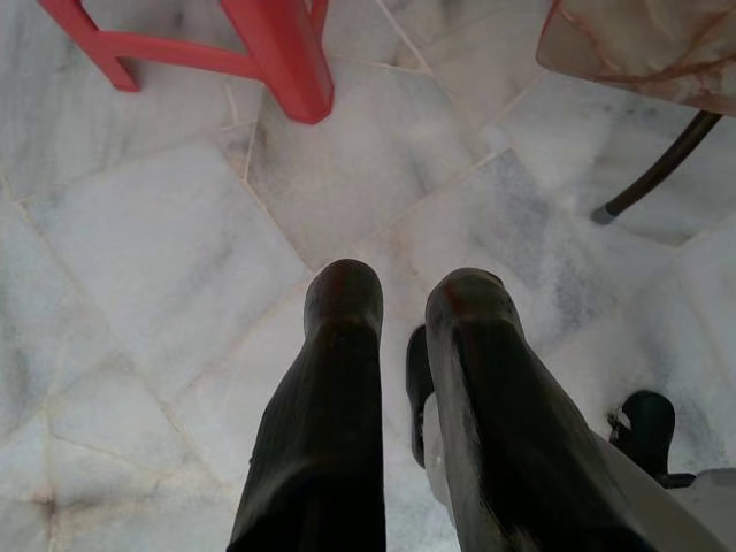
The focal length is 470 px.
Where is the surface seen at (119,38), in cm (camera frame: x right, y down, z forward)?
(-30.8, -29.0, 57.5)

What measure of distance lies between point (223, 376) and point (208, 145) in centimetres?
34.1

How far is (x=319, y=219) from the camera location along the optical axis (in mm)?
681

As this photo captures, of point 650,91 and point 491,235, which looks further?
point 491,235

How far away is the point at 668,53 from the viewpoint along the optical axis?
352 mm

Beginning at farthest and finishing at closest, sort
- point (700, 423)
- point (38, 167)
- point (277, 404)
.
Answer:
point (38, 167)
point (700, 423)
point (277, 404)

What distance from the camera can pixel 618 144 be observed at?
665 millimetres

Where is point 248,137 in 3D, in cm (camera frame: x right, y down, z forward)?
(-17.8, -20.2, 69.2)

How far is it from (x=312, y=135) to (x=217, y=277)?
25.0cm

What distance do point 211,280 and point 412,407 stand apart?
1.123 feet

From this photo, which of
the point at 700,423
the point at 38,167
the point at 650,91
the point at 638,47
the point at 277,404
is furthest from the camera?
the point at 38,167

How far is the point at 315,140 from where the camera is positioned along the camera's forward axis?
68.7 centimetres

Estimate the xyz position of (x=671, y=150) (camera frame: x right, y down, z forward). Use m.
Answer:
(0.341, -0.141, 0.527)

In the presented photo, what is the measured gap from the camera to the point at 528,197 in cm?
66.9

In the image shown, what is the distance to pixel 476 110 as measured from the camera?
2.223ft

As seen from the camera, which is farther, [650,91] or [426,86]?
[426,86]

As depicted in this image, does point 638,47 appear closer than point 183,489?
Yes

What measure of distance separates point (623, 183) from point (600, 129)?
0.276ft

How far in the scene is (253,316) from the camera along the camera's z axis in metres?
0.680

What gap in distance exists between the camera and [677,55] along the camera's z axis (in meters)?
0.353

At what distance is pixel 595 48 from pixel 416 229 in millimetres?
343

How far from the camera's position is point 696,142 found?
51.2 cm

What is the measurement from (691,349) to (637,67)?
44.9 centimetres
